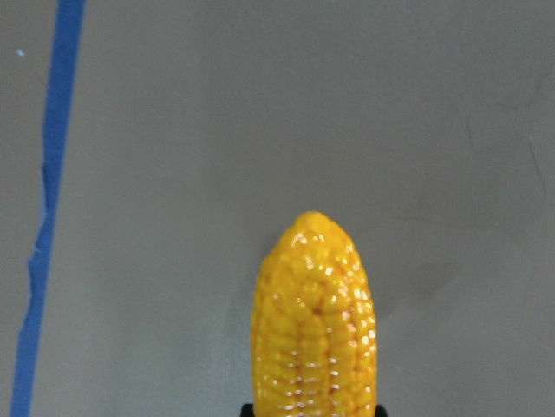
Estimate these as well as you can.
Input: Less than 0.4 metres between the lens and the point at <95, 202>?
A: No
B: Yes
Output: B: Yes
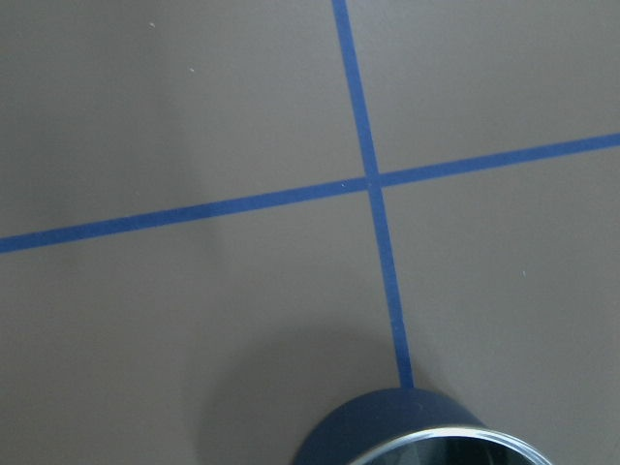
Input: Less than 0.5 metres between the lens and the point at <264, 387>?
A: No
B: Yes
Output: B: Yes
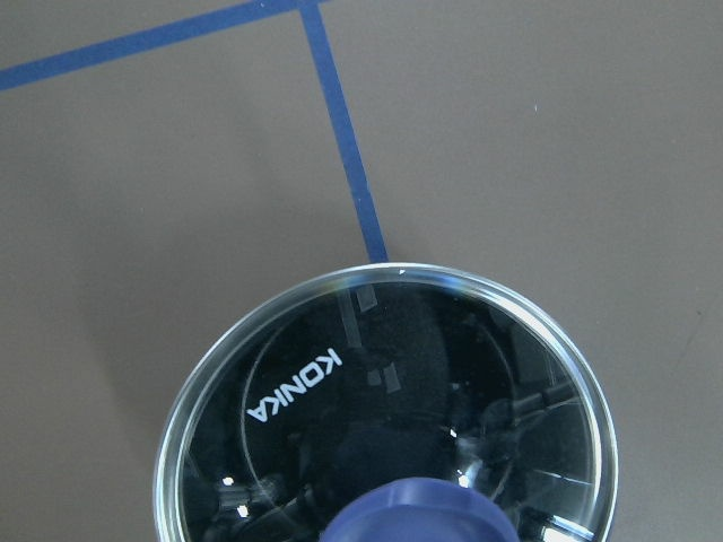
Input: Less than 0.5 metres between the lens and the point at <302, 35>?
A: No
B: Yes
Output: B: Yes
